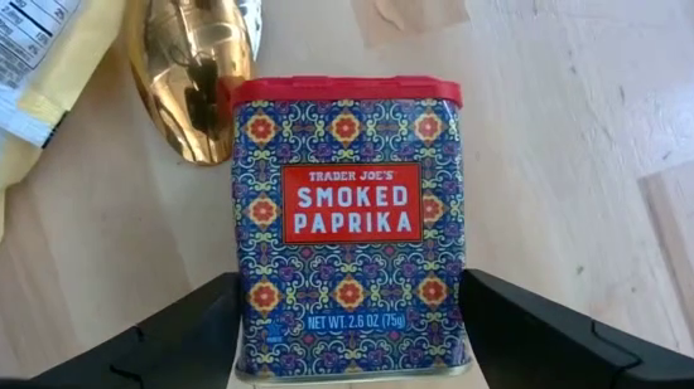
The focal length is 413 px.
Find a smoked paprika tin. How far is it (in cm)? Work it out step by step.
Pixel: (349, 239)
Edges: (343, 78), (353, 379)
Size in pixels = √((353 − 343)² + (379 − 78)²) = 301 px
Real size ≈ 7.2 cm
Distance = focal length × real size ÷ size in pixels = 413 × 7.2 ÷ 301 = 9.9 cm
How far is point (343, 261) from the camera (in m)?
0.099
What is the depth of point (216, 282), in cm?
9.8
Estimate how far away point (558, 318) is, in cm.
8.0
